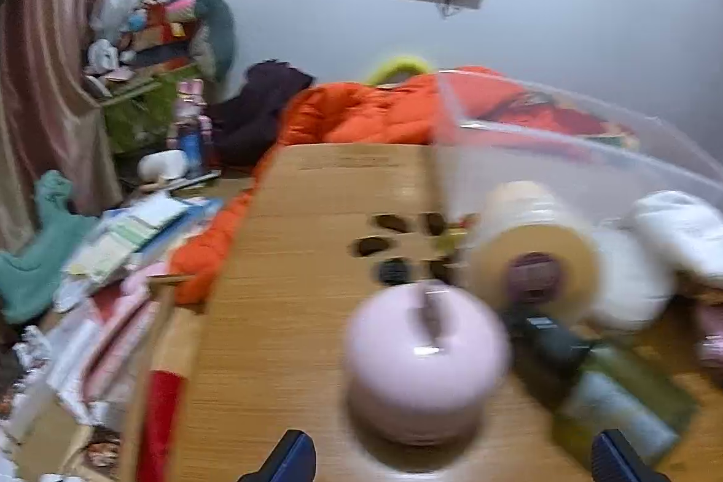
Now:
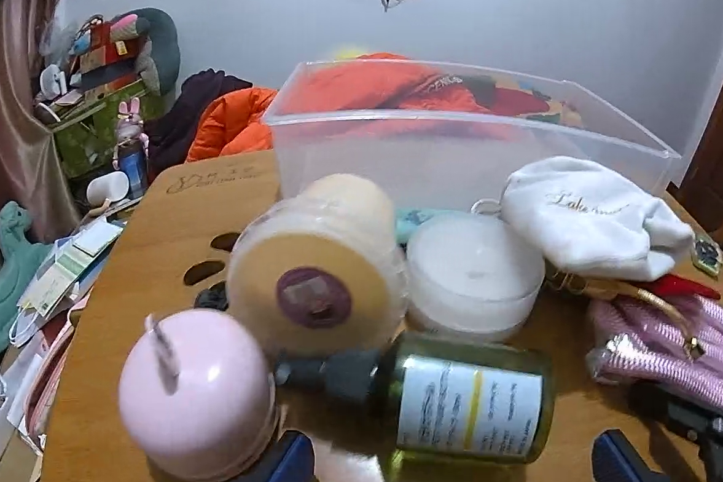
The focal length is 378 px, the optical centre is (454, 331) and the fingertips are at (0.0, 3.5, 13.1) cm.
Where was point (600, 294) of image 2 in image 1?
[708, 299]
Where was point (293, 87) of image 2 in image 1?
[453, 91]
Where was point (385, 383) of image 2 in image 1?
[582, 357]
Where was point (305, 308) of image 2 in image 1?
[523, 287]
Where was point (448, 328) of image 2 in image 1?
[606, 315]
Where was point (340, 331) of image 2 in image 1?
[546, 308]
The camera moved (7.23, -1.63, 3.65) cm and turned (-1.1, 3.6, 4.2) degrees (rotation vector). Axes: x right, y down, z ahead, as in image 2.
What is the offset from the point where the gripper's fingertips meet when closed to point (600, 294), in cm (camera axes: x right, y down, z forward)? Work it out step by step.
Match in image 1: (708, 299)
Lens distortion: too large to triangulate
Depth by eye: about 15.9 cm
Right of the camera: about 6.5 cm
Down from the camera: about -1.7 cm
Offset = (right, down, depth) - fingertips = (6.5, -1.7, 15.9) - (0.0, 3.5, 13.1) = (6.5, -5.2, 2.8) cm
Between the fingers? no
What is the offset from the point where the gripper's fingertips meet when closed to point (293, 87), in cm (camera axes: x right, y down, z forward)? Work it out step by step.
Match in image 1: (453, 91)
Lens distortion: too large to triangulate
Depth by eye: about 19.7 cm
Right of the camera: about -10.7 cm
Down from the camera: about -16.3 cm
Offset = (right, down, depth) - fingertips = (-10.7, -16.3, 19.7) - (0.0, 3.5, 13.1) = (-10.7, -19.8, 6.6) cm
Between the fingers? no
